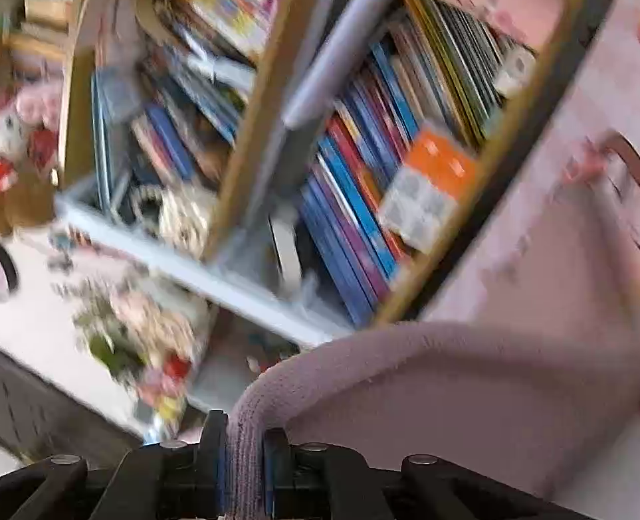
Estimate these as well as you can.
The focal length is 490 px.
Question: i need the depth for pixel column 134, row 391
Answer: 1.147 meters

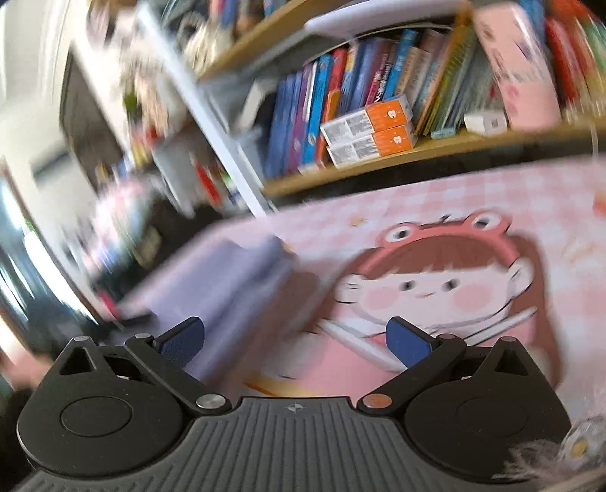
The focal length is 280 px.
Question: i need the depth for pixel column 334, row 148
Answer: 0.449 meters

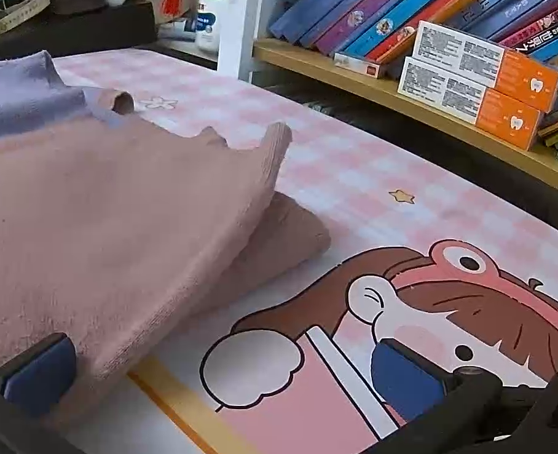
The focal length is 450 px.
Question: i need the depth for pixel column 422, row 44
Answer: 0.406 meters

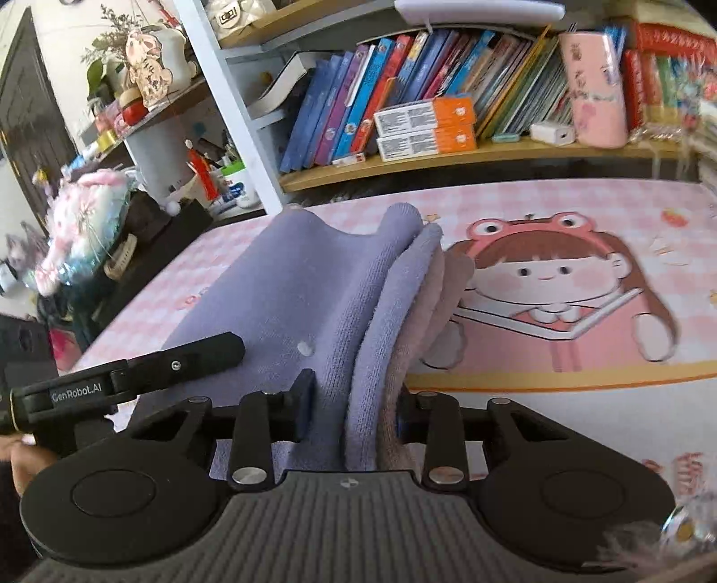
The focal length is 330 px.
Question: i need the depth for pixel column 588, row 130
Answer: 0.321 meters

